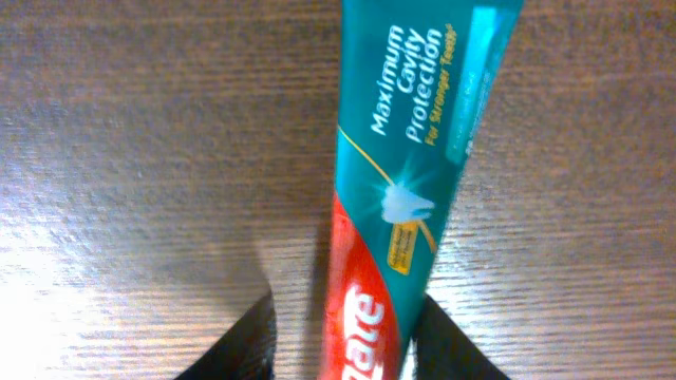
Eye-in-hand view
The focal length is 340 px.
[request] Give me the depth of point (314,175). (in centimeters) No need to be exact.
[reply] approx. 8 centimeters
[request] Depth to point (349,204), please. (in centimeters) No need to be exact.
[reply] approx. 7 centimeters
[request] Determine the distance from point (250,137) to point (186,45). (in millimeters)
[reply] approx. 24 millimeters
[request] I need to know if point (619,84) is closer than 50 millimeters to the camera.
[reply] no
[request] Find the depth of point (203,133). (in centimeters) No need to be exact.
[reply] approx. 8 centimeters
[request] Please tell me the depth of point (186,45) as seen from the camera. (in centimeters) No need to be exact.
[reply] approx. 7 centimeters
